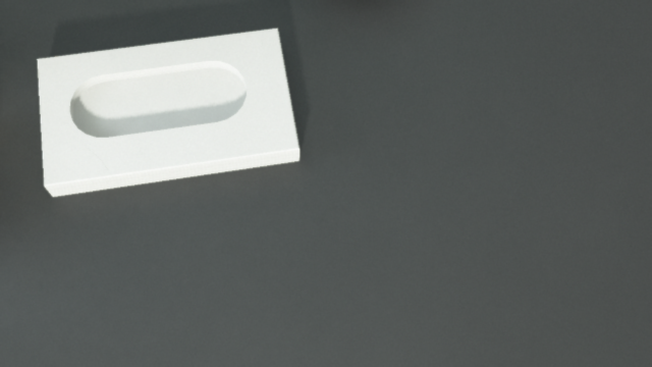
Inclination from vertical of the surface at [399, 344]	90 deg
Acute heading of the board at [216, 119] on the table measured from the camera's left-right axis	10 deg
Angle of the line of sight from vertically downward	21 deg
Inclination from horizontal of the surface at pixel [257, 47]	0 deg
